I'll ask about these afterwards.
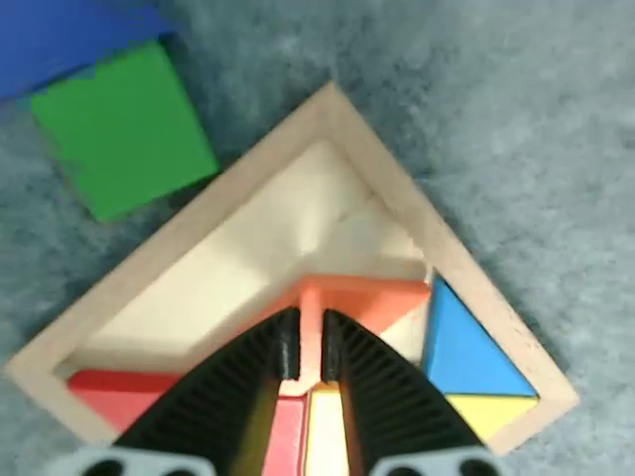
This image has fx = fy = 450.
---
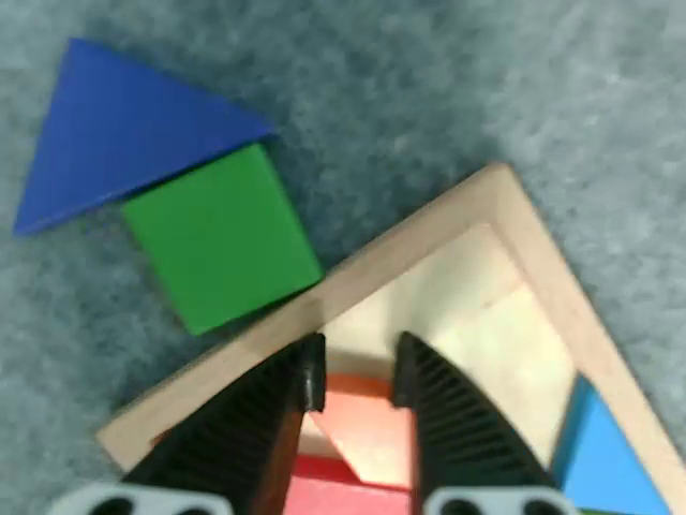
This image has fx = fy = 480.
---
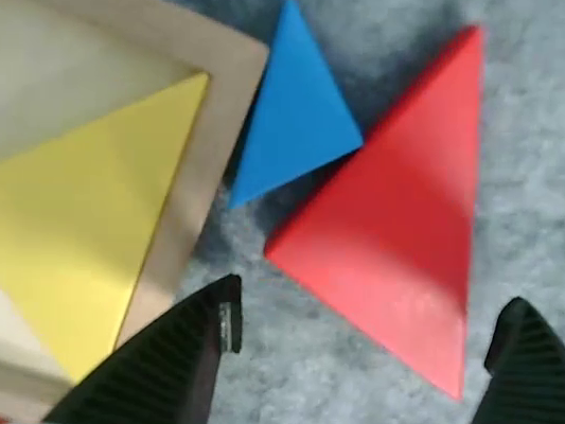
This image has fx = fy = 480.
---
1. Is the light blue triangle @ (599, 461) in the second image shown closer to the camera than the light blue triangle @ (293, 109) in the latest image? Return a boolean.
False
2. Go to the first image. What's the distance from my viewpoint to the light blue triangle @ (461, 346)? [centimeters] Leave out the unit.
13.1
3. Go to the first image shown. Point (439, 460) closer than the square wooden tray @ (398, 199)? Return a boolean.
True
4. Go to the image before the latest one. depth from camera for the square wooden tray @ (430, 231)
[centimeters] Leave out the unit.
11.5
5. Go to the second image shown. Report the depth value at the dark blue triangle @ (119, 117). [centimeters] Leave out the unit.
10.7
